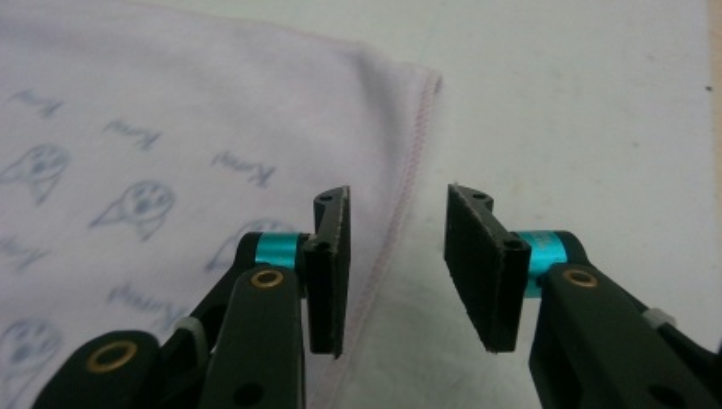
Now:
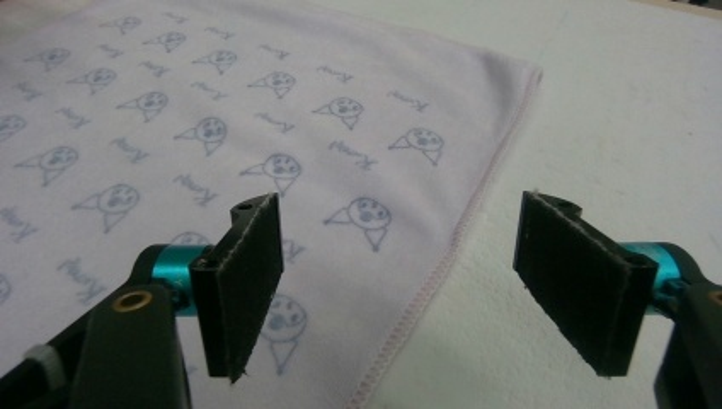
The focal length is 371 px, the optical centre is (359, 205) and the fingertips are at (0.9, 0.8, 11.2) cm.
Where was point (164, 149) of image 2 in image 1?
out of view
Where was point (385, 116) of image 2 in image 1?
[209, 208]
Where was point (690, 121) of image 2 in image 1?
[634, 122]
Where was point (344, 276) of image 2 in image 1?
out of view
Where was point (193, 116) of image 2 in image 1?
out of view
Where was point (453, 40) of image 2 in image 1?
[314, 35]
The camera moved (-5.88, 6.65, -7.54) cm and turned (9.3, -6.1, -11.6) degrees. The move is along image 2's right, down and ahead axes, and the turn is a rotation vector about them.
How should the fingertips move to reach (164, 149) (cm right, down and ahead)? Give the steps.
Same point in image 1: out of view, so can't triangulate
Depth ~ 20.5 cm
Right of the camera = (x - centre x) * depth / focal length = (164 - 359) * 20.5 / 371 = -10.8 cm
Down from the camera = (y - centre y) * depth / focal length = (149 - 205) * 20.5 / 371 = -3.1 cm
Offset = (right, down, depth) - fingertips = (-10.8, -3.1, 20.5) - (0.9, 0.8, 11.2) = (-11.7, -3.9, 9.3) cm
Would closing now pinch that exact spot? no
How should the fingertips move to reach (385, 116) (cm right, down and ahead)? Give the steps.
Same point in image 1: (209, 208)
Lens distortion: small
Corrected for the turn = (209, 208) rotated by (-9.3, 6.1, 11.6) degrees = (248, 242)
Parallax in x = 248 - 385 = -137 px
Pixels from centre = 248 - 359 = -111 px
Depth = (focal length * move right - pixels from centre * move ahead) / parallax = (371 * (-5.88) - (-111) * (-7.54)) / (-137) = (-2181.48 - 836.94) / (-137) = -3018.42 / (-137) = 22.0 cm
Right of the camera = (x - centre x) * depth / focal length = (385 - 359) * 22.0 / 371 = 1.5 cm
Down from the camera = (y - centre y) * depth / focal length = (116 - 205) * 22.0 / 371 = -5.3 cm
Offset = (right, down, depth) - fingertips = (1.5, -5.3, 22.0) - (0.9, 0.8, 11.2) = (0.6, -6.1, 10.8) cm
Would closing now pinch that exact spot? no
